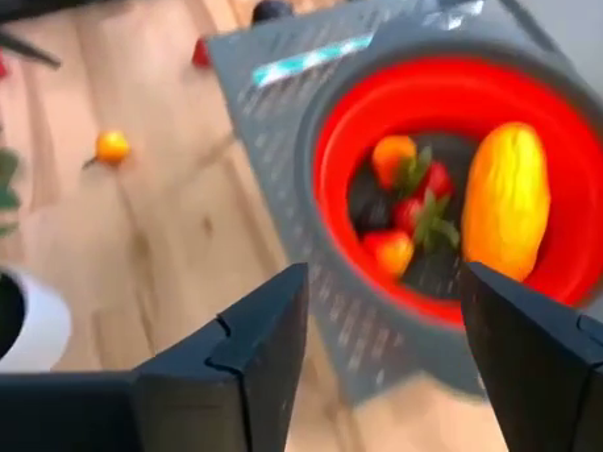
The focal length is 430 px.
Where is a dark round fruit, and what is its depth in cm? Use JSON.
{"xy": [274, 8], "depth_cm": 51.6}
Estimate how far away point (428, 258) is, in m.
0.28
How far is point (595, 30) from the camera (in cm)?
184.0
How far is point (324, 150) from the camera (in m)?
0.26
